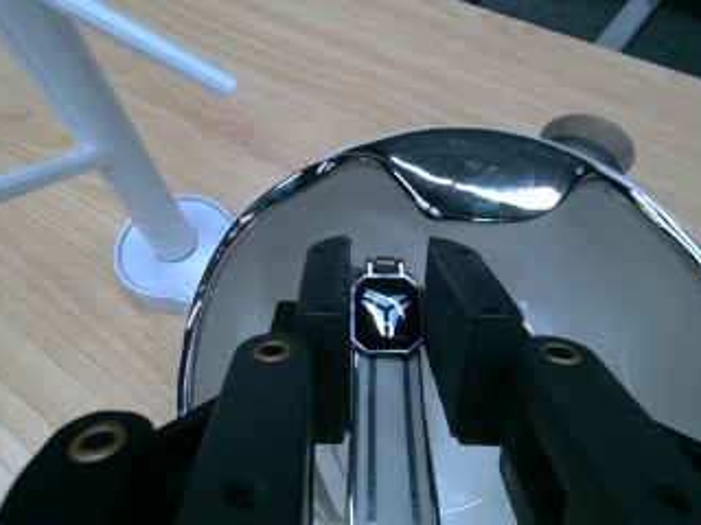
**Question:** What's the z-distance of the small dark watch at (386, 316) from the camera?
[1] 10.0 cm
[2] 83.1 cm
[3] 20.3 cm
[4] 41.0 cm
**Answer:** [1]

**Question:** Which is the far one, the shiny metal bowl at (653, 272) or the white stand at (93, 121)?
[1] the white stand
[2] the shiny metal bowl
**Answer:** [1]

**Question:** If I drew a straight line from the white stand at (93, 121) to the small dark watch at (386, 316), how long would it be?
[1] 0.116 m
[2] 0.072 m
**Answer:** [1]

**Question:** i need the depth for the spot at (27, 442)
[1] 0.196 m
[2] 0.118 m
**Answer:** [1]

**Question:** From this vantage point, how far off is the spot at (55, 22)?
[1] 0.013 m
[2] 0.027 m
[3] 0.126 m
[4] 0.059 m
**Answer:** [3]

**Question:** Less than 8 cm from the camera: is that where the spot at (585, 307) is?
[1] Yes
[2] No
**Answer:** [2]

